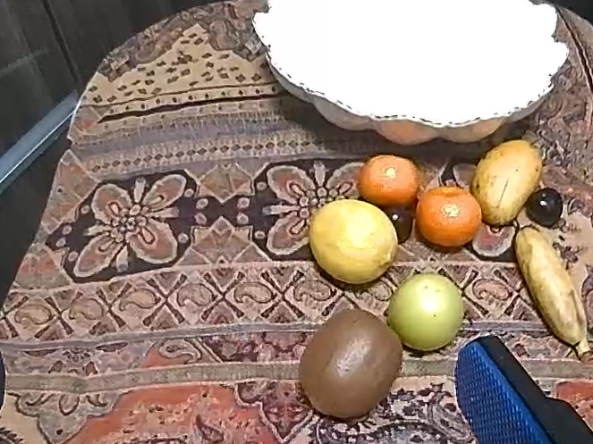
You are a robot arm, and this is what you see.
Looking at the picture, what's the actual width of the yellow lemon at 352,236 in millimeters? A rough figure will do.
about 58 mm
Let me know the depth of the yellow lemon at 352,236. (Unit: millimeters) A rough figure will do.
about 344 mm
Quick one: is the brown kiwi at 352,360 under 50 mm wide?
no
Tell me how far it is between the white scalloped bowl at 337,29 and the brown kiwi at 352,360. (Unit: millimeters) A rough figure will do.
about 358 mm
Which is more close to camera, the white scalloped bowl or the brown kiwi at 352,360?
the brown kiwi
